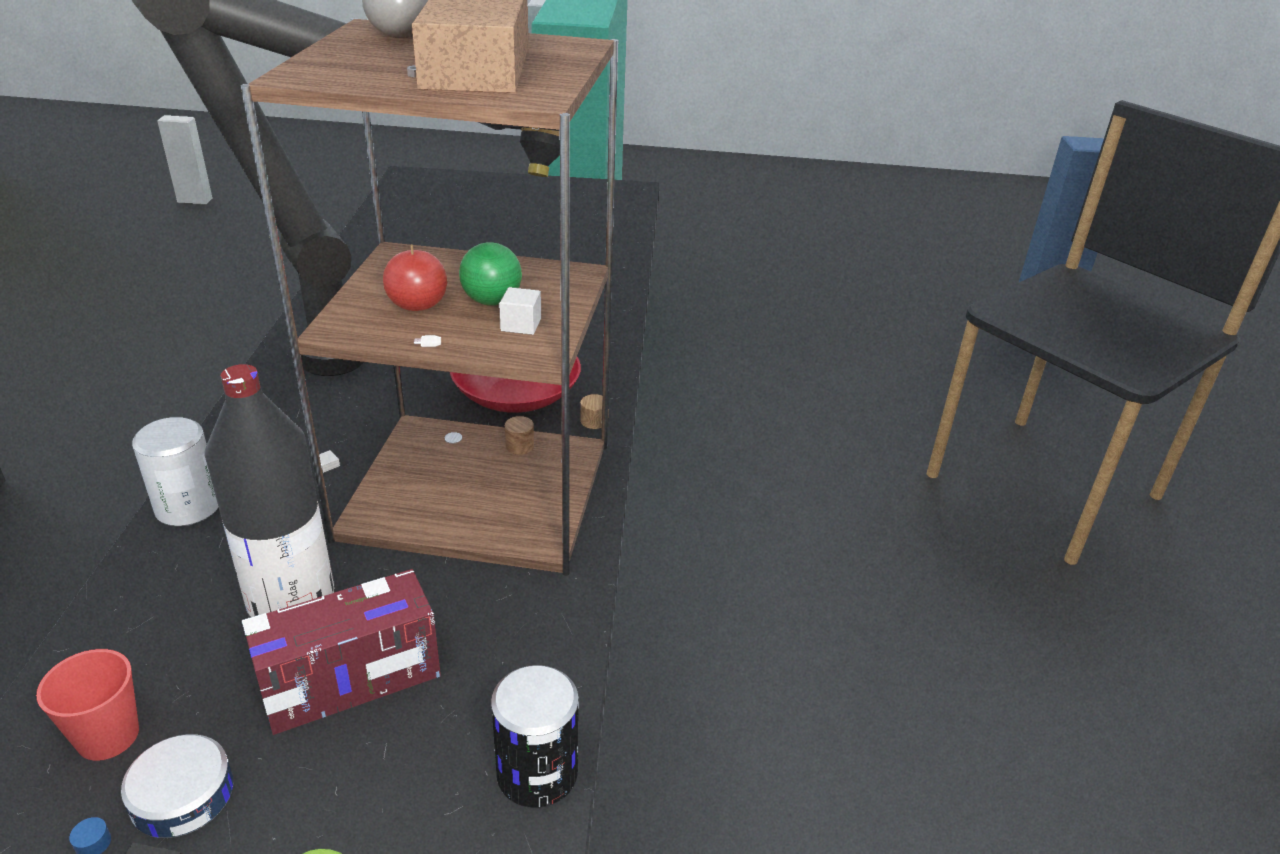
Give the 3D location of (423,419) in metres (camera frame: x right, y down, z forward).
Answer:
(-0.292, -0.010, 1.326)

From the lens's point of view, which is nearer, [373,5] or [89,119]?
[373,5]

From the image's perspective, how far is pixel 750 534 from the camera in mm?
2217

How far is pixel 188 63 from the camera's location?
1.140 m

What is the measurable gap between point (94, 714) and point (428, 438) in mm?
535

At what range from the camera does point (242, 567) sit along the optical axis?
945mm

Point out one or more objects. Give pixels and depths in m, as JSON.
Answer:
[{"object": "ball", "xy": [489, 273], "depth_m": 1.022}, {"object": "cylinder", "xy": [519, 435], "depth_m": 1.253}]

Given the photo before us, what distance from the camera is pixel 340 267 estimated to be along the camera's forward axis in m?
1.348

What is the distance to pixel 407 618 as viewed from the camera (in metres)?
0.930

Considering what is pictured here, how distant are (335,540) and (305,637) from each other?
249mm

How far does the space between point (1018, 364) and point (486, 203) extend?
170.3 centimetres

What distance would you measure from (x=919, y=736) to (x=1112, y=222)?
1.262 meters

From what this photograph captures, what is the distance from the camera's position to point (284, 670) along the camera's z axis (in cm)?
88.8

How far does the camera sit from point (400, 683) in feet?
3.175

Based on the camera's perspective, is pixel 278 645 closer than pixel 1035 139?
Yes

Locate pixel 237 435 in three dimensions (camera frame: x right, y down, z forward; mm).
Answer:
(-354, 7, 866)

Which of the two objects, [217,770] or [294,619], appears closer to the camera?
[217,770]

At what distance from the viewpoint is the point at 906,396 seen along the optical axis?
2.708 meters
